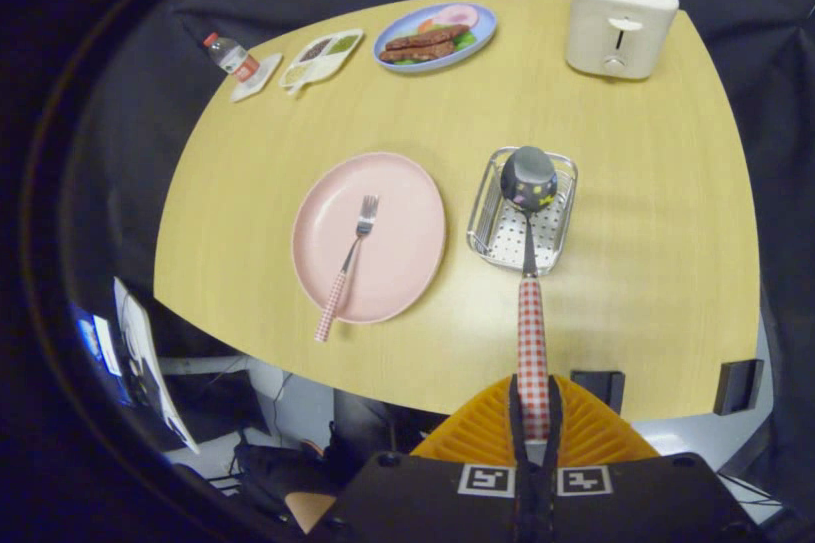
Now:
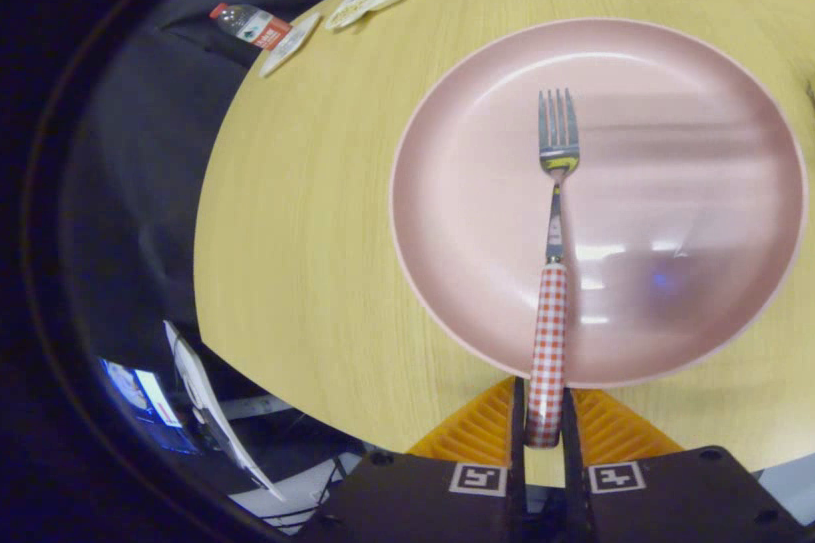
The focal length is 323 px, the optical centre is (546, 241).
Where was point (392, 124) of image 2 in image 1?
[299, 190]
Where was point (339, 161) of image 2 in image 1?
[272, 203]
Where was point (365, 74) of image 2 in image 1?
[292, 147]
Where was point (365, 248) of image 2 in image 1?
[278, 253]
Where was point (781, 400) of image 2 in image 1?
[440, 364]
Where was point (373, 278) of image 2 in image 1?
[280, 269]
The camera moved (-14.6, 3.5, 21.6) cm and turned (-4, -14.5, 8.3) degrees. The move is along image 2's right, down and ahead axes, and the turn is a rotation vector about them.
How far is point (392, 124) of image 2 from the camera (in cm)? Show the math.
Same point in image 1: (299, 190)
Lens distortion: too large to triangulate
Estimated depth ≈ 20.4 cm
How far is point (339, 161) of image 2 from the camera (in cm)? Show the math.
Same point in image 1: (272, 203)
Lens distortion: too large to triangulate
Estimated depth ≈ 21.4 cm
